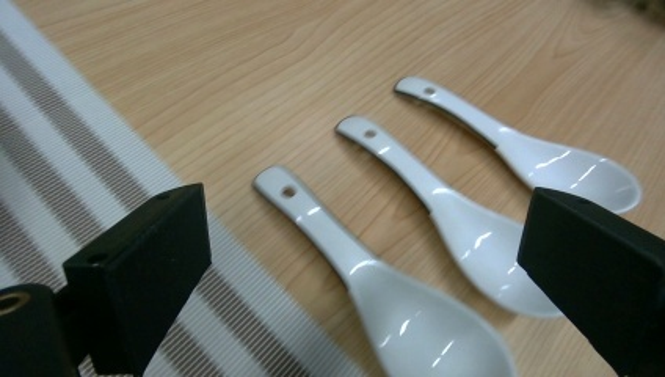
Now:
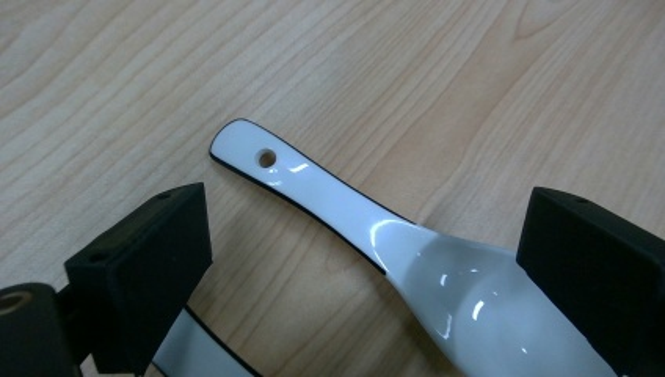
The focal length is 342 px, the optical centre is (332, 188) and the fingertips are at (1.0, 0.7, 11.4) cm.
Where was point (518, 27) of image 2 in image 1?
[556, 51]
